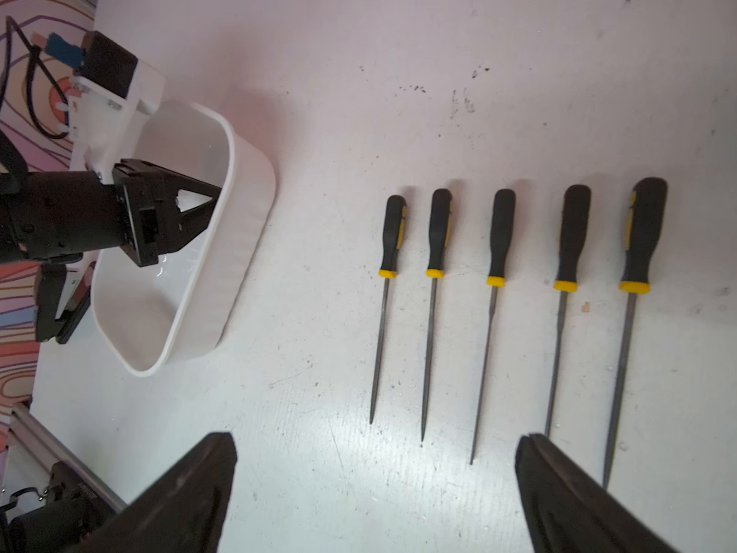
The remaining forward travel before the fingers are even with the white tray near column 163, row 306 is 26.8 centimeters.
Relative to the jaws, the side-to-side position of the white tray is 27.7 centimeters to the left.
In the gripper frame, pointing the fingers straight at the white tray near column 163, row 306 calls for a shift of 27.7 centimeters to the left and 11.7 centimeters down.
